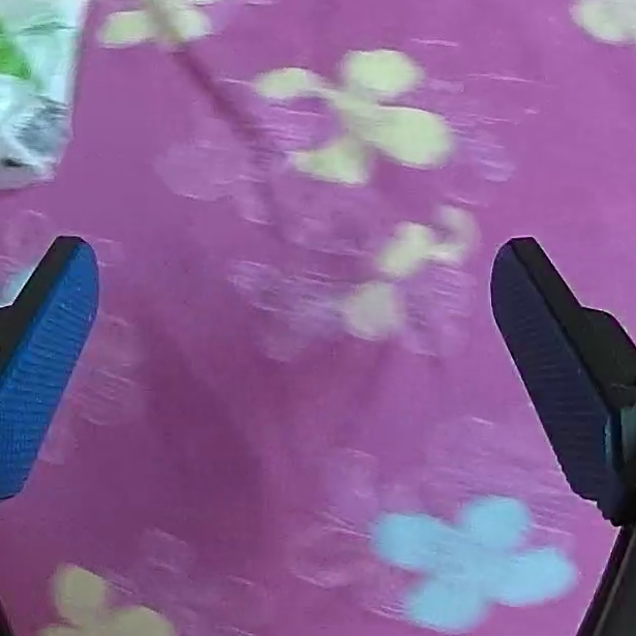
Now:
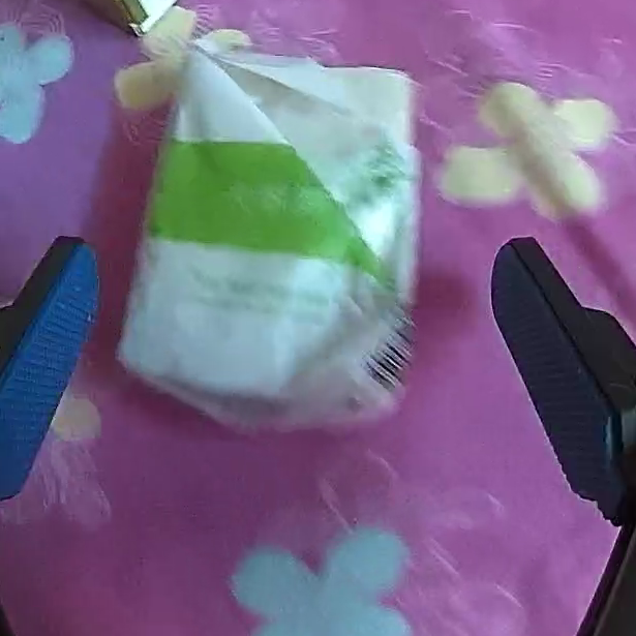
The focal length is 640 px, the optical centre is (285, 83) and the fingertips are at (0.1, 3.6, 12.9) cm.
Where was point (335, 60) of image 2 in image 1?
out of view
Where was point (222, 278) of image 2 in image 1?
out of view
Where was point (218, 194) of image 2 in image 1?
out of view
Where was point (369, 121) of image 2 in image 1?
out of view
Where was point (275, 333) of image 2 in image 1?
out of view
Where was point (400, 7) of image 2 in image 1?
out of view
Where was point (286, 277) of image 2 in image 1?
out of view
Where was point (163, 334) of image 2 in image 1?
out of view
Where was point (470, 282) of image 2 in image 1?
[104, 93]
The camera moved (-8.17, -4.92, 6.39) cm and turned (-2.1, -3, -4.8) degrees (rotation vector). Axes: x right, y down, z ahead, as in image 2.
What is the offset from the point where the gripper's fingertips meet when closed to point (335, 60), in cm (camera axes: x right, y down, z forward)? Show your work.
Same point in image 1: out of view, so can't triangulate
Estimated depth ≈ 15.8 cm
Right of the camera = (x - centre x) · depth / focal length = (335 - 285) · 15.8 / 640 = 1.2 cm
Down from the camera = (y - centre y) · depth / focal length = (60 - 83) · 15.8 / 640 = -0.6 cm
From the fingertips = (right, down, depth) - fingertips = (1.2, -0.6, 15.8) - (0.1, 3.6, 12.9) = (1.1, -4.2, 2.9) cm
Would closing now pinch that exact spot? no
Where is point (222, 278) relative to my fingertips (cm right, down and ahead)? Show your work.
Same point in image 1: out of view, so can't triangulate
Estimated depth ≈ 11.6 cm
Right of the camera ≈ -1.2 cm
Down from the camera ≈ 3.7 cm
From the fingertips = (right, down, depth) - fingertips = (-1.2, 3.7, 11.6) - (0.1, 3.6, 12.9) = (-1.3, 0.1, -1.3) cm
Would closing now pinch that exact spot? yes
